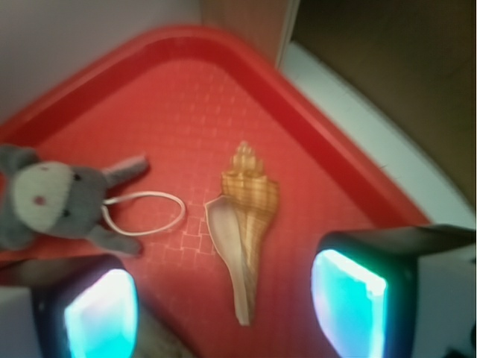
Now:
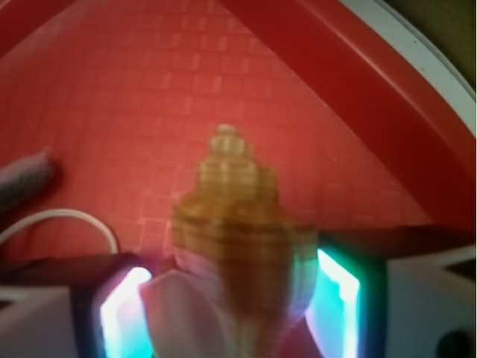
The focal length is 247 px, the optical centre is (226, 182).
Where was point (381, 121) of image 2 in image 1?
[310, 140]
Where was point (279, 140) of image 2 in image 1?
[261, 151]
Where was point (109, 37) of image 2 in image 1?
[170, 95]
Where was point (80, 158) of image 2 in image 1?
[159, 159]
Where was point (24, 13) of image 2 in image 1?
[118, 76]
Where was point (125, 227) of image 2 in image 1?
[183, 193]
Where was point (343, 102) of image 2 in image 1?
[294, 131]
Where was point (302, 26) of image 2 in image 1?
[272, 94]
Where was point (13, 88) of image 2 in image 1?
[115, 120]
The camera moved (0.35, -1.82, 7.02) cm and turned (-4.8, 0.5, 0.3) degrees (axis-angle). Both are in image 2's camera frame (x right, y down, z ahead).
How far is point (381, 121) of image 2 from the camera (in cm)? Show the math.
Match in image 1: (310, 140)
Lens distortion: too large to triangulate
Depth by eye ≈ 6.6 cm
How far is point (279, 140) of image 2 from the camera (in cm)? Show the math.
Match in image 1: (261, 151)
Lens distortion: small
With the camera's turn undone = (261, 151) rotated by (4.8, -0.5, -0.3) degrees = (259, 130)
Disparity in x = 259 - 279 = -20 px
Pixels from centre = 259 - 226 = 33 px
Depth = (focal length × move right - pixels from centre × move ahead) / disparity = (247 × 0.35 - 33 × 7.02) / (-20) = (86.45 - 231.66) / (-20) = -145.21 / (-20) = 7.3 cm
